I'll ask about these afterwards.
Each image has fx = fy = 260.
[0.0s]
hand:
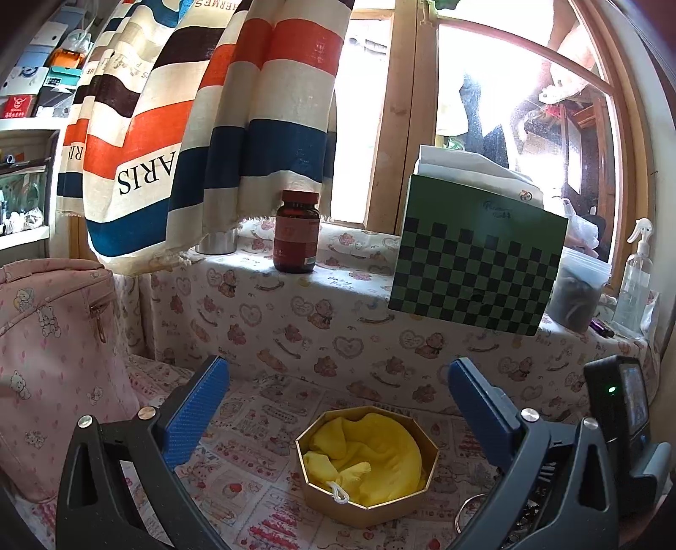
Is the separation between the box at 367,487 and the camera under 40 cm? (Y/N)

Y.

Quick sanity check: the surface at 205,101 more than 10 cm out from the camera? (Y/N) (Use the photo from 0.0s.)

Y.

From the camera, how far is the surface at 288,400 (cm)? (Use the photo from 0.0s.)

29.6

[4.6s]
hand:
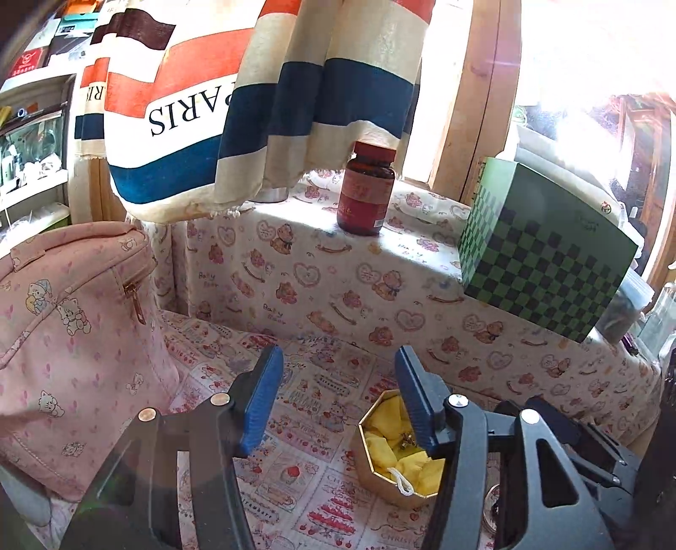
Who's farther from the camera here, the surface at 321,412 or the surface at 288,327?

surface at 288,327

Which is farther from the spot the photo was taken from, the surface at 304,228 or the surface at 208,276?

surface at 208,276

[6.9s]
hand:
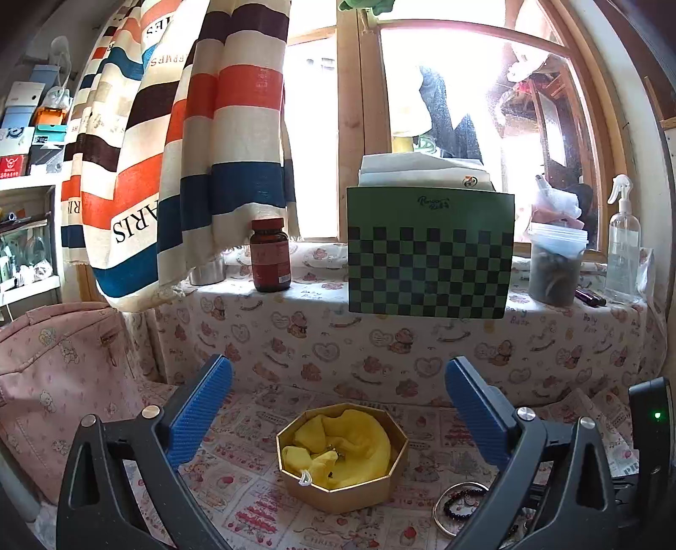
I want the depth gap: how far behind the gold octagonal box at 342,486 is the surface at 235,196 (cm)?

13.0

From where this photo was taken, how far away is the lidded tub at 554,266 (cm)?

25.0

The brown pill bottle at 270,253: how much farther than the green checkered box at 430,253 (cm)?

10.3

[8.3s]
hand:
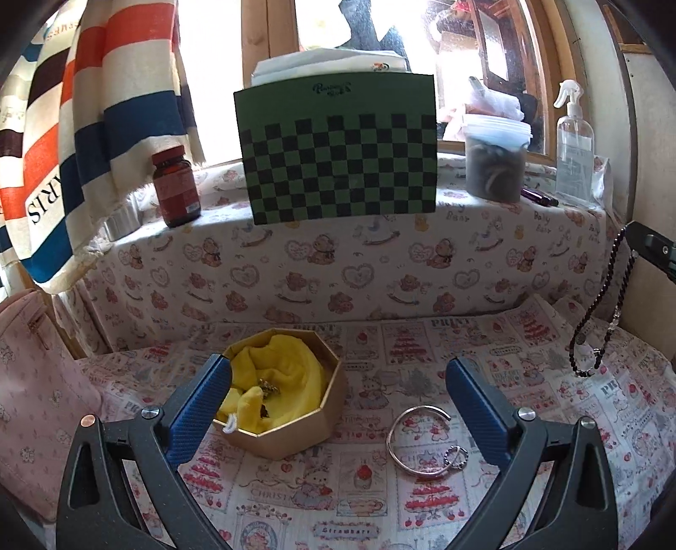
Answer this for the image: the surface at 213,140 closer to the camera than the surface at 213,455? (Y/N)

N.

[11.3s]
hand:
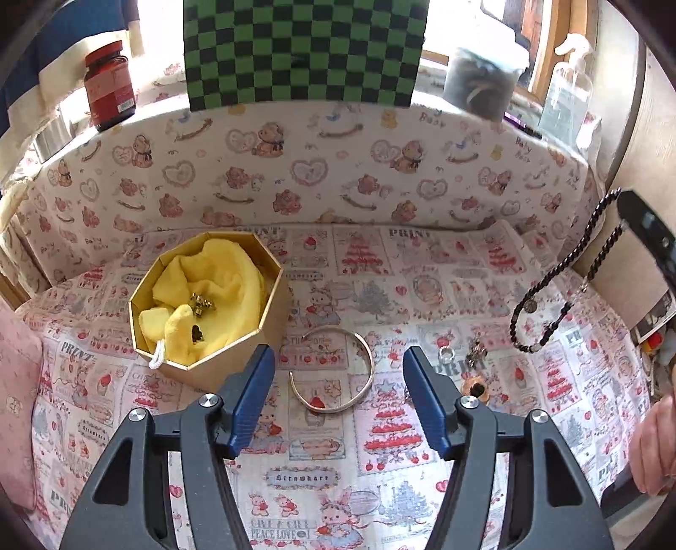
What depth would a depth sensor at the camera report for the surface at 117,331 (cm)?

17.5

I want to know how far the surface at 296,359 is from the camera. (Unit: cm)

18.1

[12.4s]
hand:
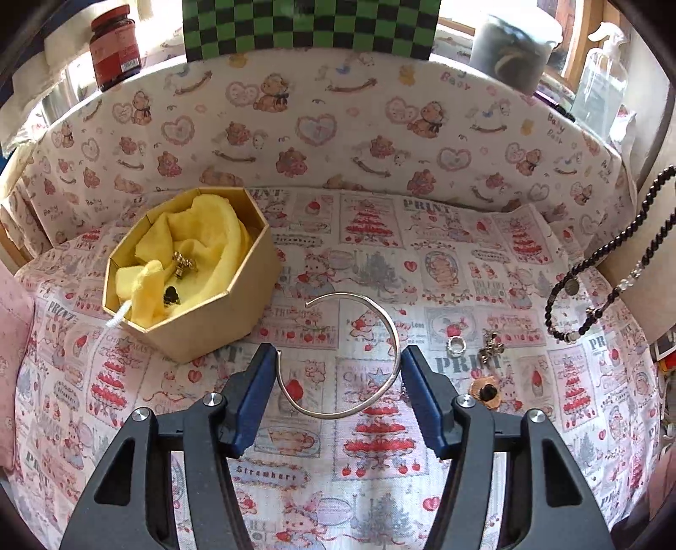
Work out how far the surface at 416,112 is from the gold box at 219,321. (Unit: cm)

21.7

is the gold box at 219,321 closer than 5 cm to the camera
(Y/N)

N.

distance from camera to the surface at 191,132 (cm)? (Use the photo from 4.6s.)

24.9

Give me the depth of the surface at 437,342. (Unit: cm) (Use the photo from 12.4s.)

16.1

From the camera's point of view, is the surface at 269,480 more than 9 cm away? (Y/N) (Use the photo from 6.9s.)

Y.

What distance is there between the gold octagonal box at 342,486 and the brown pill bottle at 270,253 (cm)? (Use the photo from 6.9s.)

29.0

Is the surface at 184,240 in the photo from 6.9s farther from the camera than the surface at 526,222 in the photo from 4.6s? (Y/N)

Y.

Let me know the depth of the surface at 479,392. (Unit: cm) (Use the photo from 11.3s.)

16.4

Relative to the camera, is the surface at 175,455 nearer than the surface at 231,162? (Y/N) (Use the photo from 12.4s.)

Y.

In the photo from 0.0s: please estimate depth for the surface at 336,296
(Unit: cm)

29.3

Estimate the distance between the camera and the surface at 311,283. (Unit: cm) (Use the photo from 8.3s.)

30.1

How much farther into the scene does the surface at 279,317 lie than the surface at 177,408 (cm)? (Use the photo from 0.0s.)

25.1

